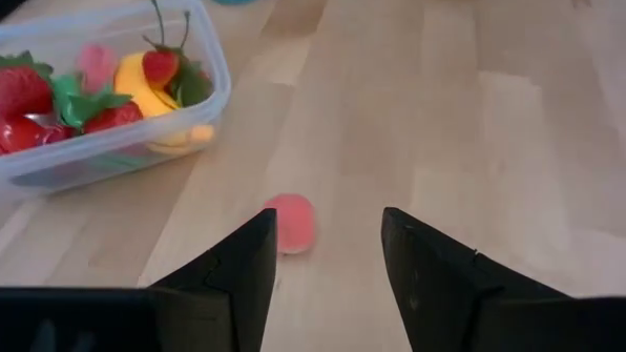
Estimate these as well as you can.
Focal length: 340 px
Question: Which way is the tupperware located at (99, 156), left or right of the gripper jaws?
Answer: left

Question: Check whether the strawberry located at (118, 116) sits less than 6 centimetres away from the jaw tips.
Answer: No.

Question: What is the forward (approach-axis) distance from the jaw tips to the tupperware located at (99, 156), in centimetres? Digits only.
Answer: 8.5

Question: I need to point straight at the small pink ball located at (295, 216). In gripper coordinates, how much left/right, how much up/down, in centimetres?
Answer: 0.9 to the left / 3.3 down

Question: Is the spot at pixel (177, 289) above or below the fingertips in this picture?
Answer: Below.

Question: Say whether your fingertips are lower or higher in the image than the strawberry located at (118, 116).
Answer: Lower.

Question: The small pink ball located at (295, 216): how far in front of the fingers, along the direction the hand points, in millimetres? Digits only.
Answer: 66

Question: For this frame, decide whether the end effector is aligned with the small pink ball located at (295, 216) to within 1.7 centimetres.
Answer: No.

